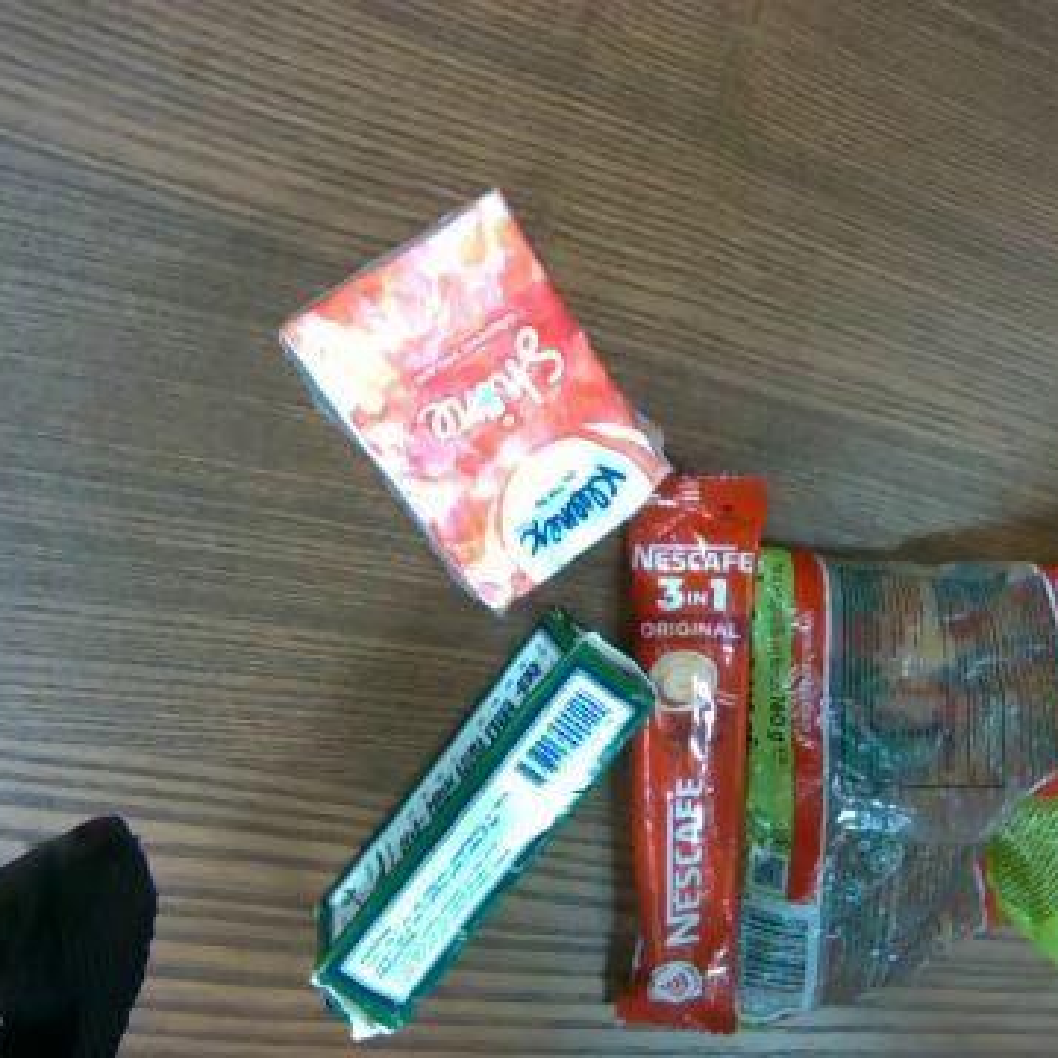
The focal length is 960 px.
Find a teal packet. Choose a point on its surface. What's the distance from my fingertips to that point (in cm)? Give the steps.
Where the fingertips would meet: pixel (621, 869), depth: about 9.5 cm
Teal packet: pixel (562, 706), depth: about 21.0 cm
Forward = object depth - fingertip depth = 21.0 - 9.5 = 11.5 cm
Right of the fingertips: about -1.4 cm
Down from the fingertips: about 0.5 cm
Distance = sqrt(forward^2 + right^2 + down^2) = sqrt(11.5^2 + (-1.4)^2 + 0.5^2) = 11.6 cm
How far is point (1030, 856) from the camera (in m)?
0.287
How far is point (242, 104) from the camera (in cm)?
19.6
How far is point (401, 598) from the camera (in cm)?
22.6
